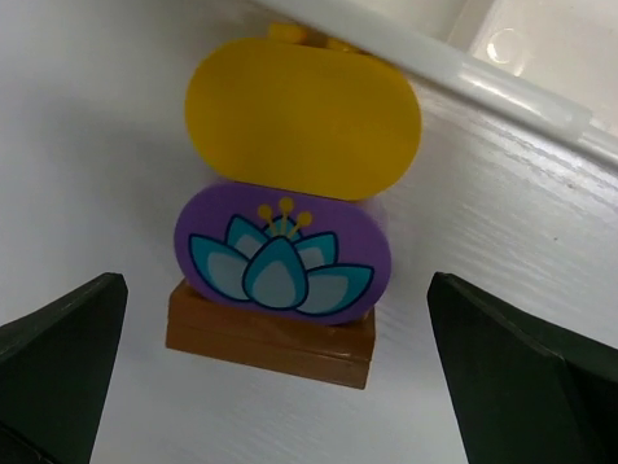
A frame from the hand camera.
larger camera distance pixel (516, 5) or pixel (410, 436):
pixel (410, 436)
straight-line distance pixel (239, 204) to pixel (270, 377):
3.2 inches
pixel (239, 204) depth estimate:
5.6 inches
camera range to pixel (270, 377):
7.6 inches
